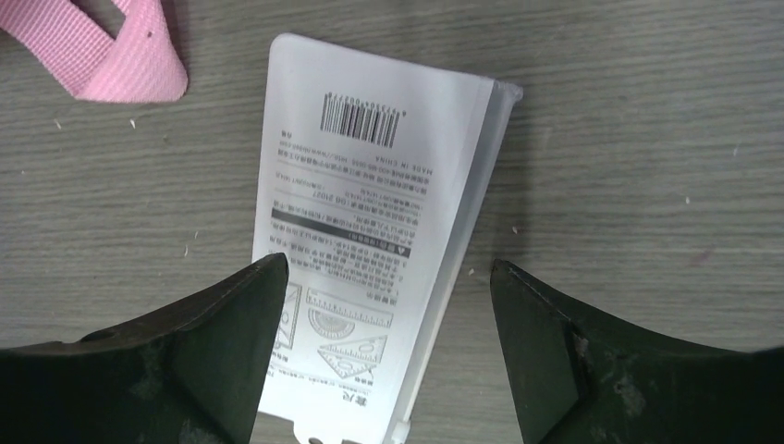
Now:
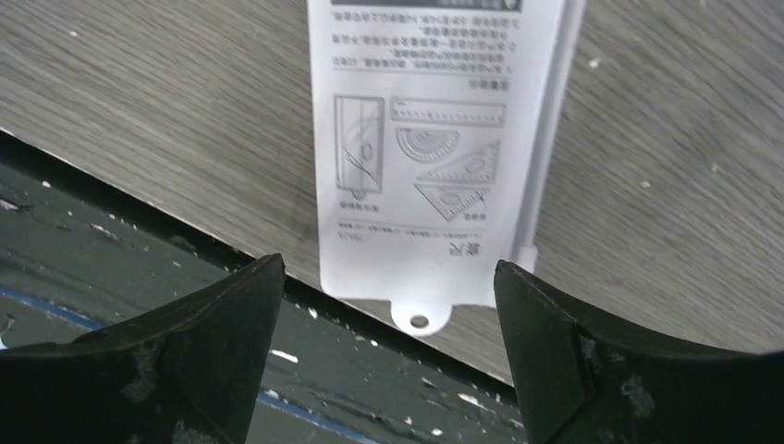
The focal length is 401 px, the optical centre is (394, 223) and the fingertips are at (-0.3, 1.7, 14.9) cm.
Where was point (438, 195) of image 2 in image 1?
[336, 361]
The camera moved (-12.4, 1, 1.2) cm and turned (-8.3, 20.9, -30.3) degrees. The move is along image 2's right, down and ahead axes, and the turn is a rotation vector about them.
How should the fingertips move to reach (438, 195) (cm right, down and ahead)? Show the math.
Same point in image 1: (336, 361)
Lens distortion: small
Without the rotation = (336, 361) rotated by (8.3, -20.9, 30.3) degrees = (124, 223)
Disparity in x = 124 - 438 = -314 px
Pixels from centre = 124 - 394 = -270 px
Depth = (focal length * move right - pixels from centre * move ahead) / disparity = (401 * (-12.4) - (-270) * 1.2) / (-314) = (-4972.4 - (-324)) / (-314) = -4648.4 / (-314) = 14.8 cm
Right of the camera = (x - centre x) * depth / focal length = (438 - 394) * 14.8 / 401 = 1.6 cm
Down from the camera = (y - centre y) * depth / focal length = (195 - 223) * 14.8 / 401 = -1.0 cm
From the fingertips = (right, down, depth) - fingertips = (1.6, -1.0, 14.8) - (-0.3, 1.7, 14.9) = (1.9, -2.7, -0.1) cm
Would closing now pinch that exact spot? no
